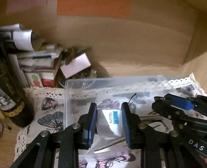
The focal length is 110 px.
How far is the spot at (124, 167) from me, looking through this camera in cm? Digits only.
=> 15.2
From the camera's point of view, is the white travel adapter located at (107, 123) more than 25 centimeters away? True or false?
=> False.
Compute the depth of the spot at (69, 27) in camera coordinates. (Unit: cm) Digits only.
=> 25.6
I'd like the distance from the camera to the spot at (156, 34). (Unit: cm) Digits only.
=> 30.6
